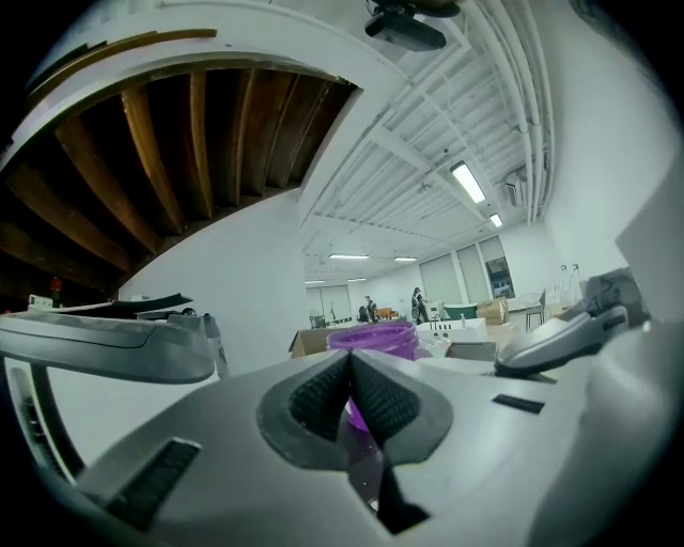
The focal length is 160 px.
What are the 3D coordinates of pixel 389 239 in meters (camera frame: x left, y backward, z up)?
(-1.119, -3.965, 0.803)

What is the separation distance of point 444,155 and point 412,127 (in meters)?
0.669

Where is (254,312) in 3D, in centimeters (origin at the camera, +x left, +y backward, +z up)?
(83.4, -135.1, -38.0)

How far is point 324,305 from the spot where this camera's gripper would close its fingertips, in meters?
5.251

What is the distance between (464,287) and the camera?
4366mm

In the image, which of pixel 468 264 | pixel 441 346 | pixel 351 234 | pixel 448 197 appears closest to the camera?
pixel 441 346

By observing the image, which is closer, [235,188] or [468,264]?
[235,188]

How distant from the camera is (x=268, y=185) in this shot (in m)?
1.514

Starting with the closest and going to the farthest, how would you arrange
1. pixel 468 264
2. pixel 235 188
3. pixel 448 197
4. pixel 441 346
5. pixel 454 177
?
1. pixel 441 346
2. pixel 235 188
3. pixel 454 177
4. pixel 448 197
5. pixel 468 264

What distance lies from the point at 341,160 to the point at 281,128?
2.012 feet

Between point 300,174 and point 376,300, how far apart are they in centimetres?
489.0

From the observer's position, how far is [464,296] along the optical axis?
434.5cm

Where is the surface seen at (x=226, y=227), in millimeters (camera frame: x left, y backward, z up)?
(1106, -1270, 413)

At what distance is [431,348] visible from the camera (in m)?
0.360

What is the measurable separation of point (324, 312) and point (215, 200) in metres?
4.497

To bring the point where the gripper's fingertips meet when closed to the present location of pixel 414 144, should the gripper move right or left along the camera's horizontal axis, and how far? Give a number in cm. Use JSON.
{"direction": "right", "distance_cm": 76.0}

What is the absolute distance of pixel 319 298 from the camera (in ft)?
16.945

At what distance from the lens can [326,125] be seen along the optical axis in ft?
3.667

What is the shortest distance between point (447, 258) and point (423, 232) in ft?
5.460

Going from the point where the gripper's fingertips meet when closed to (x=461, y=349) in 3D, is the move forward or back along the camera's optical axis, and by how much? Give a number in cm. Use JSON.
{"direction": "forward", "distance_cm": 33.3}

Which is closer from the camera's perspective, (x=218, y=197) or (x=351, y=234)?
(x=218, y=197)

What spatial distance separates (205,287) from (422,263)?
569.0 cm

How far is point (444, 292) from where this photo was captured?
4779 mm

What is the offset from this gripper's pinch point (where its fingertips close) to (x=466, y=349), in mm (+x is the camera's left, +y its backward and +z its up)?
(-391, -318, -206)

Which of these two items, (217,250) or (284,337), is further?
(284,337)

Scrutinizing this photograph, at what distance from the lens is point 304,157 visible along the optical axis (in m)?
1.434

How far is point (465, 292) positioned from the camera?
14.239 ft
